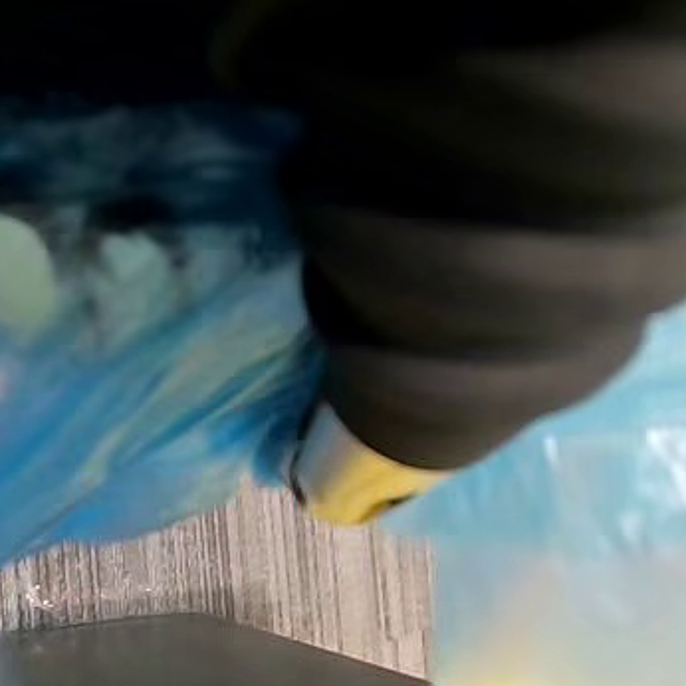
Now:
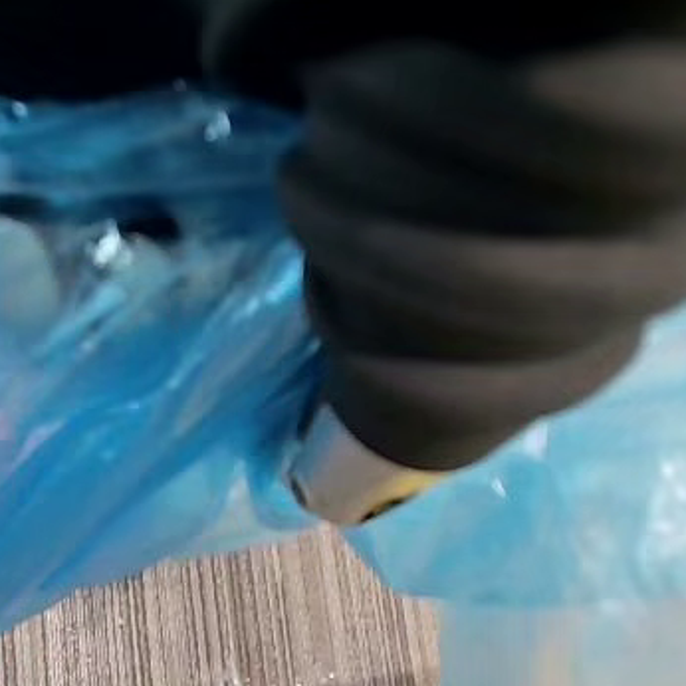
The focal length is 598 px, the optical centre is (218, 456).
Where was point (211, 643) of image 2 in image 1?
hidden
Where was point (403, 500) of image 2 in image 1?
on the gripper
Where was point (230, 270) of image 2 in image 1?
moved
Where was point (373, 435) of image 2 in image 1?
on the gripper
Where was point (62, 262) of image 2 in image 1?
moved
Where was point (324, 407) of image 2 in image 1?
on the gripper
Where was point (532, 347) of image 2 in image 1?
on the gripper
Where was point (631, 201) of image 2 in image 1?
on the gripper
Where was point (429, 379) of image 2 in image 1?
on the gripper
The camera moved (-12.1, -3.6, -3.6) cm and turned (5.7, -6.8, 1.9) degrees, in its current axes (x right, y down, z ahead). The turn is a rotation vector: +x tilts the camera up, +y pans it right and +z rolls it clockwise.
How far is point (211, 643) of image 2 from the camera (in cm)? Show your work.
In image 1: hidden, so can't triangulate
Depth by eye ≈ 59.4 cm
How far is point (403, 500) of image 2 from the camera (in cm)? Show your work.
In image 1: it moves with the camera, so can't triangulate
Depth by eye ≈ 9.4 cm
